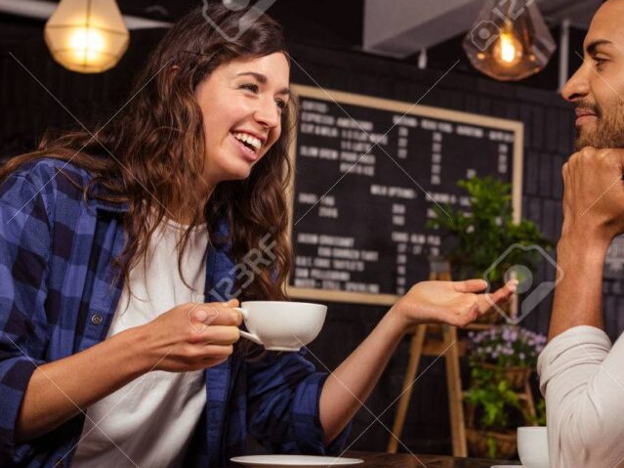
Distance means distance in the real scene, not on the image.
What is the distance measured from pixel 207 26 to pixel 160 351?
2.71ft

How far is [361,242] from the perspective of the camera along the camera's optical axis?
4.96 metres

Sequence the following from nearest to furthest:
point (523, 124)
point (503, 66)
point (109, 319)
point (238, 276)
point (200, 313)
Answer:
point (200, 313) < point (109, 319) < point (238, 276) < point (503, 66) < point (523, 124)

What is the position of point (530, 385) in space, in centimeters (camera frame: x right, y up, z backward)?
(119, -82, -506)

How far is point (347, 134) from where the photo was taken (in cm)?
500

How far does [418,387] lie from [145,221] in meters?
3.47

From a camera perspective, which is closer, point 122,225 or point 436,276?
point 122,225

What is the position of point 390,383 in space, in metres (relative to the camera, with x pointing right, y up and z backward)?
(0.40, -0.77, -4.87)

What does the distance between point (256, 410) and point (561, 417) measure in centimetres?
76

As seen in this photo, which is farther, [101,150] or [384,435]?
[384,435]

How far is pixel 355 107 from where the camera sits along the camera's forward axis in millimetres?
5037

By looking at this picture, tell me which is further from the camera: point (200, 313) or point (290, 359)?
point (290, 359)

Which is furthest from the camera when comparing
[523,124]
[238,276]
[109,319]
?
[523,124]

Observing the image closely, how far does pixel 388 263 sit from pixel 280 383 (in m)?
3.21

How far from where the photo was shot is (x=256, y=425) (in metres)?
1.83

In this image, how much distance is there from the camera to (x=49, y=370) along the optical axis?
4.48 ft

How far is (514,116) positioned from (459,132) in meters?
0.44

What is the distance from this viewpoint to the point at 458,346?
4272 mm

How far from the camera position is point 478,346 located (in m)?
4.28

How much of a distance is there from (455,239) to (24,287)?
3.87 m

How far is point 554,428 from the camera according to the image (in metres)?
1.24

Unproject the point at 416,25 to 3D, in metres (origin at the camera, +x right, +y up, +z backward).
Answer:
(0.69, 1.37, -6.23)

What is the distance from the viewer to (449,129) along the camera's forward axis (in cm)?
528
